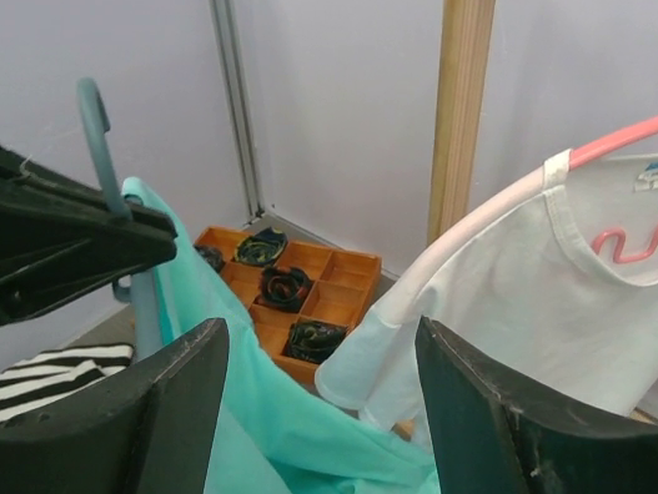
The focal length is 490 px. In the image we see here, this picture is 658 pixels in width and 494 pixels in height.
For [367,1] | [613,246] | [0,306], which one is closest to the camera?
[0,306]

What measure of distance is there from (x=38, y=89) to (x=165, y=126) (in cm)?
21.1

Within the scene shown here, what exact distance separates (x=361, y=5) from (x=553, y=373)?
534 mm

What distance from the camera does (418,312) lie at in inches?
13.03

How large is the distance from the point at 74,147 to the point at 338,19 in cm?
43.9

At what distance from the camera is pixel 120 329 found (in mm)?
818

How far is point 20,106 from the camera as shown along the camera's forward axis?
0.67 metres

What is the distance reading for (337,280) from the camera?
0.88 metres

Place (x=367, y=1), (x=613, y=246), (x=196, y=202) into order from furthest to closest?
(x=196, y=202), (x=367, y=1), (x=613, y=246)

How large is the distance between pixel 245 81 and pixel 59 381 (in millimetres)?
597

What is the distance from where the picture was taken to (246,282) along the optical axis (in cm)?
84.3

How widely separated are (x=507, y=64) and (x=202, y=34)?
0.52m

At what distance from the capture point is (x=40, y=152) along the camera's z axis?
71.4 centimetres

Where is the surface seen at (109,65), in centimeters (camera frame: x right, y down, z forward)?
(-33.0, -27.2, 74.3)

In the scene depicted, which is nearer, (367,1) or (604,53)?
(604,53)

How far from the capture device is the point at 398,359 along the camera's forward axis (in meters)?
0.37

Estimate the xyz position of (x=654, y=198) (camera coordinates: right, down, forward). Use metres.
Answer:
(0.216, -0.032, 0.324)

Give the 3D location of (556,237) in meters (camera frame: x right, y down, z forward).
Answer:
(0.147, -0.006, 0.316)

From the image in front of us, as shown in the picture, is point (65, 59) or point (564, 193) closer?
point (564, 193)

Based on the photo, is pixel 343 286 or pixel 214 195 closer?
pixel 343 286

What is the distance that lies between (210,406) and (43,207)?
0.420ft

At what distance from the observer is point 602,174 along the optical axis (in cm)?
30.2

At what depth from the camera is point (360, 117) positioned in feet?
2.56
